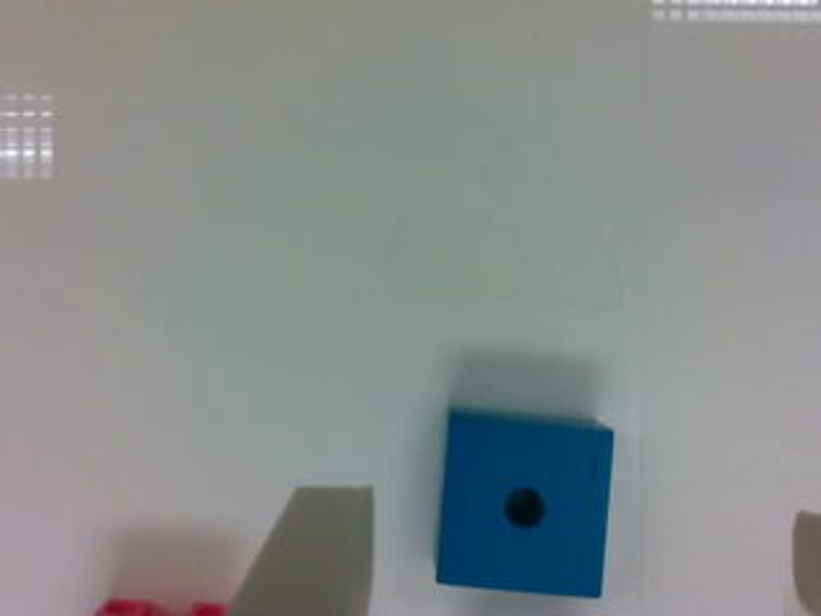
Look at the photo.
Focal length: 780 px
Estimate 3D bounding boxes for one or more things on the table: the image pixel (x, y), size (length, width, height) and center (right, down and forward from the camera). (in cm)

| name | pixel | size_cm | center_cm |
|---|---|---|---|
| blue cube | [524, 499] | [7.1, 6.8, 2.9] | [4.7, 8.0, 33.9] |

